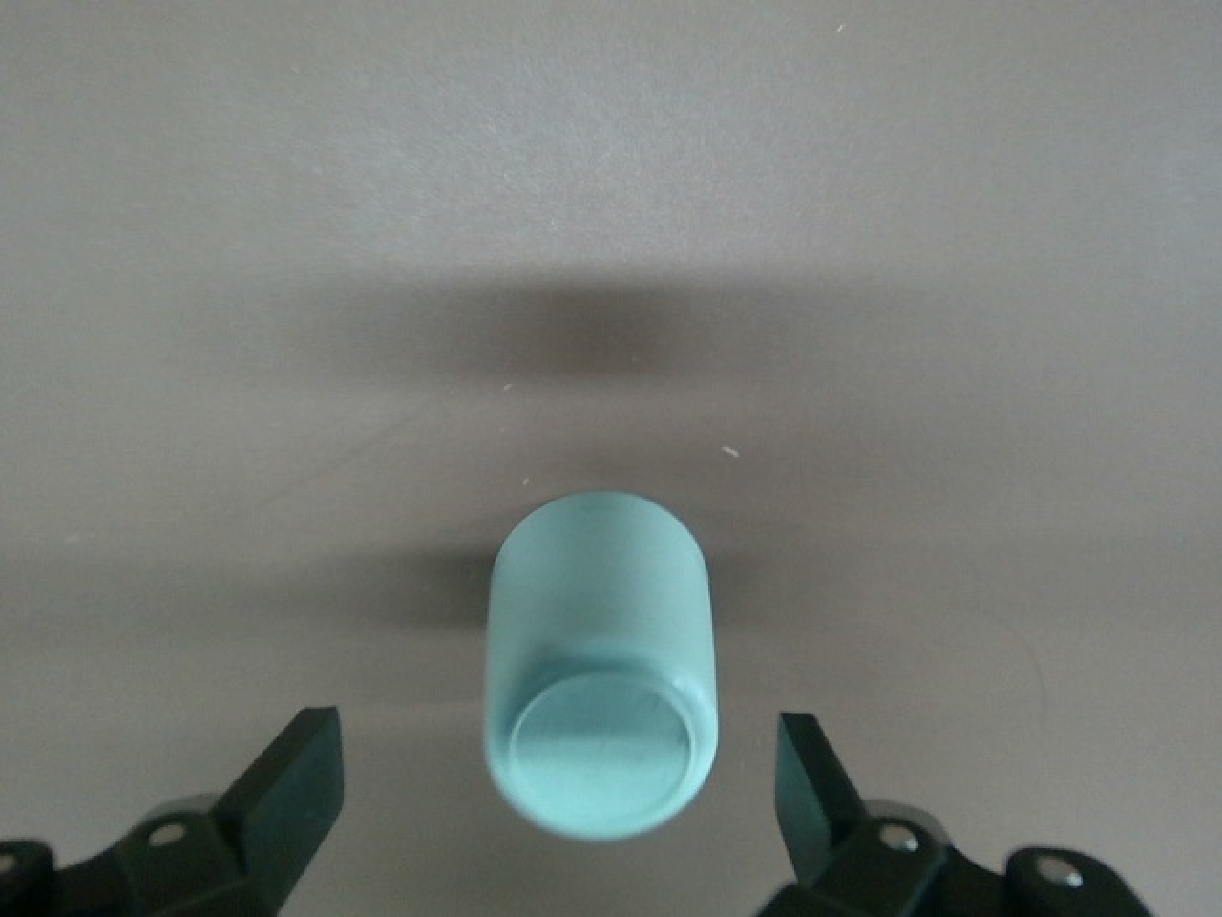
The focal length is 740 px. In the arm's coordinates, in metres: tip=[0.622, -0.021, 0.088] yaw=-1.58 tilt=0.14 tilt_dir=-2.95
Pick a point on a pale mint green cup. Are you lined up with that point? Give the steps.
Pale mint green cup: at (600, 686)
Where the gripper would land: (567, 717)
Error right in the picture ~ 0.007 m
Error up in the picture ~ 0.007 m
Picture right, in the arm's axes = (cos(yaw), sin(yaw)) = (cos(-1.58), sin(-1.58)) = (-0.009, -1.000)
Picture up, in the arm's axes = (-sin(yaw), cos(yaw)) = (1.000, -0.009)
Move = error right * picture right + error up * picture up = 0.007 * (-0.009, -1.000) + 0.007 * (1.000, -0.009) = (0.007, -0.007) m
Target = tip + move = (0.622, -0.021) + (0.007, -0.007) = (0.629, -0.028) m
Length of the move = sqrt(0.007**2 + (-0.007)**2) = 0.010 m
Lined up (within 0.02 m)? 0.010 < 0.02, so yes
